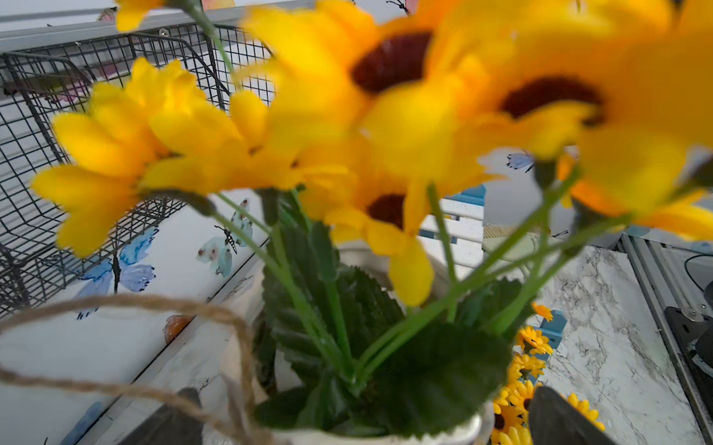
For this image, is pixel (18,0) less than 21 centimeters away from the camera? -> No
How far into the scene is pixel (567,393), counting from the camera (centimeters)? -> About 45.0 centimeters
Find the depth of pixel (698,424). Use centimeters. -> About 42.1 centimeters
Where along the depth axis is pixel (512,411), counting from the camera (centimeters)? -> About 26.9 centimeters
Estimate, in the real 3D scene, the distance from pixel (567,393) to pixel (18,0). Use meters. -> About 0.716 meters
